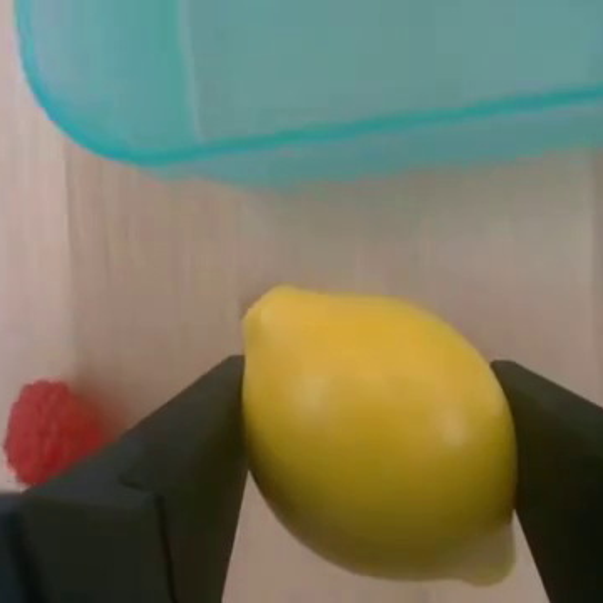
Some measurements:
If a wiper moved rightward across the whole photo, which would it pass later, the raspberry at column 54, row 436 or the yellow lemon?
The yellow lemon
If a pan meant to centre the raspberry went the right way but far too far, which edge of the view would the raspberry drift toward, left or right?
Right
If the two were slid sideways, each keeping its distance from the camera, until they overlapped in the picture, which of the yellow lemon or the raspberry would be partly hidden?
The raspberry
